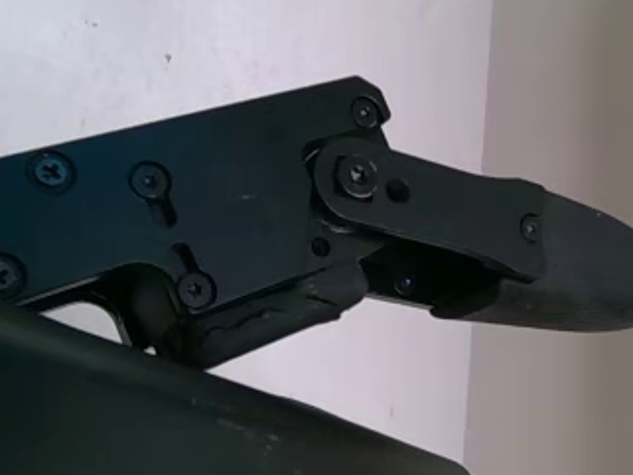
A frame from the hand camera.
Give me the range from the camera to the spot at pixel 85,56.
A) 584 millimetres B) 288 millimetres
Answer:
B) 288 millimetres
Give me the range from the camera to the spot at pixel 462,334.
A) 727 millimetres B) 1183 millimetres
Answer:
A) 727 millimetres
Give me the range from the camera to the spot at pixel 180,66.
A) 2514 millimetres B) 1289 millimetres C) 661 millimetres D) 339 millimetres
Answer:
D) 339 millimetres
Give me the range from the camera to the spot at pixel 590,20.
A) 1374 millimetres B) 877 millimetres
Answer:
B) 877 millimetres
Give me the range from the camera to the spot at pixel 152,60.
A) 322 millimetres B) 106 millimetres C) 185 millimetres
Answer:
A) 322 millimetres
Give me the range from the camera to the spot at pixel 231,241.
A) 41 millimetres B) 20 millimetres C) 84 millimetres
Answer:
C) 84 millimetres
